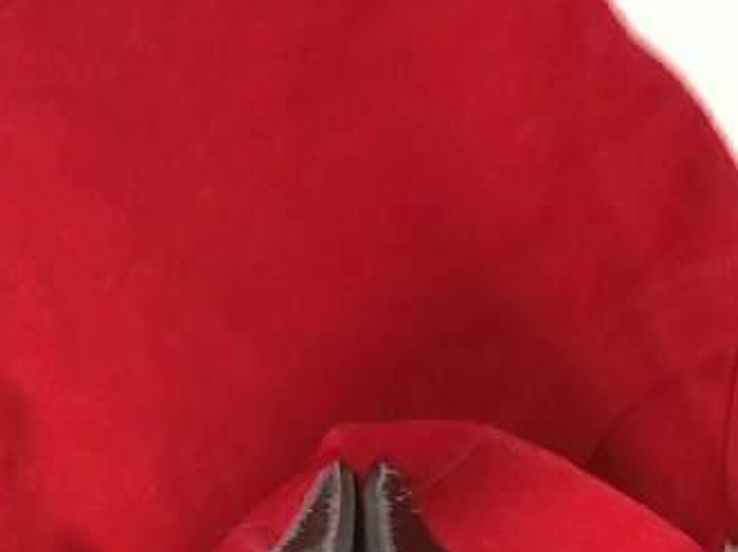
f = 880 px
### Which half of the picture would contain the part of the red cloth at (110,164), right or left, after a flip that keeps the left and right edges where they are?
left

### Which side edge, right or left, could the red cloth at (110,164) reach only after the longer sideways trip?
right

